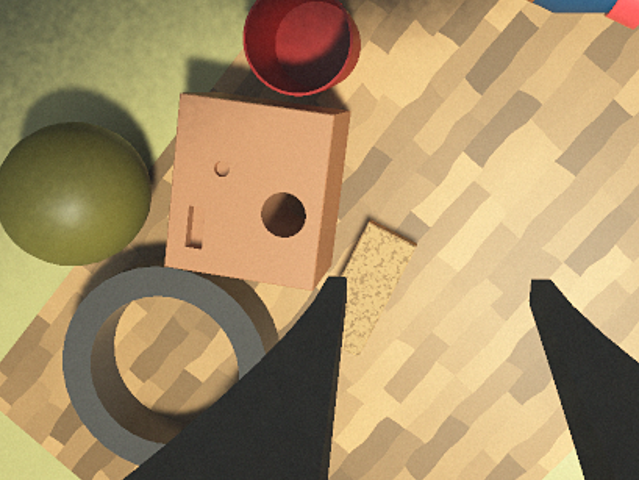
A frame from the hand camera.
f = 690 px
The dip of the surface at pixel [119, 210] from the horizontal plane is 63°.
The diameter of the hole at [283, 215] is 2.0cm.
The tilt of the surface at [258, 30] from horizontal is 87°.
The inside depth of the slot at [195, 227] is 0.6cm.
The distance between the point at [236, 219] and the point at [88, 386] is 12.6cm.
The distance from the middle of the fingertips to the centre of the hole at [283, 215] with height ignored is 7.4cm.
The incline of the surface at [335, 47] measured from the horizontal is 0°.
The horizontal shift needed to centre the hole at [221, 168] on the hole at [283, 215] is 3.4cm.
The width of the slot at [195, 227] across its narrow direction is 0.8cm.
